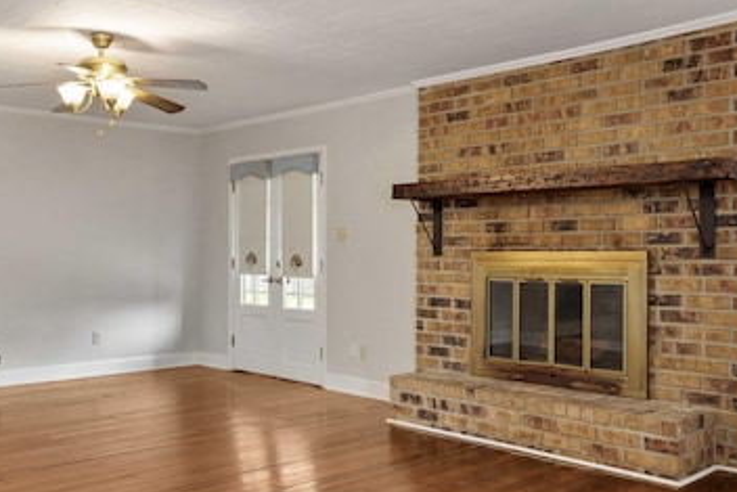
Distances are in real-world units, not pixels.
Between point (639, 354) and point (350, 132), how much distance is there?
295 cm

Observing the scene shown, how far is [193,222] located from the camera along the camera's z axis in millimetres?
8138

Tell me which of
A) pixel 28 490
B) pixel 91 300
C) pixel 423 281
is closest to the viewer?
pixel 28 490

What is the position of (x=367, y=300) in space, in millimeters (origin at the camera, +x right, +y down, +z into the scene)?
(-25, 441, 6569)

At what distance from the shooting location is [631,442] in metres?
4.42

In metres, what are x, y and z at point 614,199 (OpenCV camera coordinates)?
(1.45, -0.28, 5.06)

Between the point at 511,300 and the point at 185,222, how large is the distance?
3851 mm

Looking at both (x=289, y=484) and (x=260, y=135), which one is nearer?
(x=289, y=484)

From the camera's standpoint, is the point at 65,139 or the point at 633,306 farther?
the point at 65,139

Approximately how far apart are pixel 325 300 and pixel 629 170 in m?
2.99

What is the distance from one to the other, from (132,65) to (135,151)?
2.46 metres

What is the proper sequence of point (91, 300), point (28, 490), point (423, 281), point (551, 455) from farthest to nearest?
1. point (91, 300)
2. point (423, 281)
3. point (551, 455)
4. point (28, 490)

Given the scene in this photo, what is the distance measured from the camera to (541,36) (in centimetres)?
488

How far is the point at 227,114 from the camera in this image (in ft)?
23.8

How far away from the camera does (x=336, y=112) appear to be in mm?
6823

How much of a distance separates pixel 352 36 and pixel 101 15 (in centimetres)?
146

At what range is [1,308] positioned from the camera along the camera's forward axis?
664 cm

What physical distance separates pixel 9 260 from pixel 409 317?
138 inches

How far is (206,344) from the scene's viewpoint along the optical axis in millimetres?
8125

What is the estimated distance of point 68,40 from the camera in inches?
179

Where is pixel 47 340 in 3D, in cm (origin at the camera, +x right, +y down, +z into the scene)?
(-291, 86, 695)

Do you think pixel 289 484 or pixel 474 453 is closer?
pixel 289 484

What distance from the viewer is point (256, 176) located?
758cm
